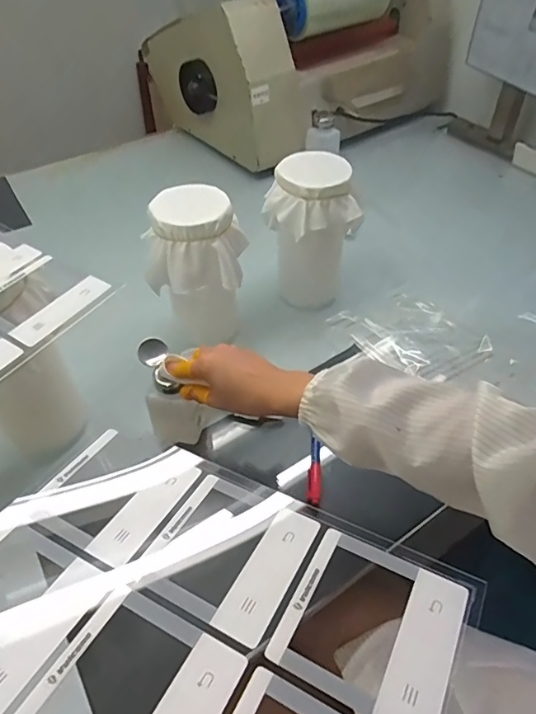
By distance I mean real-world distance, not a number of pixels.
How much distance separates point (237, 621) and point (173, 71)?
3.587 ft

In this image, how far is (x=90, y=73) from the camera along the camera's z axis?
5.861 feet

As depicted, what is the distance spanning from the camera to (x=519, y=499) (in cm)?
36.3

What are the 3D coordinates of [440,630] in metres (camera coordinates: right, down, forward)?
(0.095, 0.150, 0.276)

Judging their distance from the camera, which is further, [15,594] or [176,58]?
[176,58]

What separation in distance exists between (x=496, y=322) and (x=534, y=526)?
32.20 inches

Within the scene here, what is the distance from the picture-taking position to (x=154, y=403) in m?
0.559

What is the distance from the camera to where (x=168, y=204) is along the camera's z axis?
23.22 inches

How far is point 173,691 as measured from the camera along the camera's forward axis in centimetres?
25.2

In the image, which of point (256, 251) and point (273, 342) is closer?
point (273, 342)

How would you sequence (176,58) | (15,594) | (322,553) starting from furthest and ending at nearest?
1. (176,58)
2. (15,594)
3. (322,553)

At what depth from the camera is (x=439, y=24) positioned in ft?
3.379

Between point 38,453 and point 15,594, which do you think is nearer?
point 38,453

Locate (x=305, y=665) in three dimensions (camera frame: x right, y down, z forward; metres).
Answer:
(0.019, 0.158, 0.258)

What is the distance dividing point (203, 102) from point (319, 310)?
50.4cm

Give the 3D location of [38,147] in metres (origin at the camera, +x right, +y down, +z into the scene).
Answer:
(-0.887, -0.807, 1.945)

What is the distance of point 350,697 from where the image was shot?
24.8 cm

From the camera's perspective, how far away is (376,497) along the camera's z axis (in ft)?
2.080

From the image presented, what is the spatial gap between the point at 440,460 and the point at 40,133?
2.051 m

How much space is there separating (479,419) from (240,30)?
77.7 cm

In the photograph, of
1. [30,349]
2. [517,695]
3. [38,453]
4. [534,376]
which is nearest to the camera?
[30,349]

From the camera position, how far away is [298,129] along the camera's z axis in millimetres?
1001

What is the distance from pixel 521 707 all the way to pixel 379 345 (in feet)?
1.377
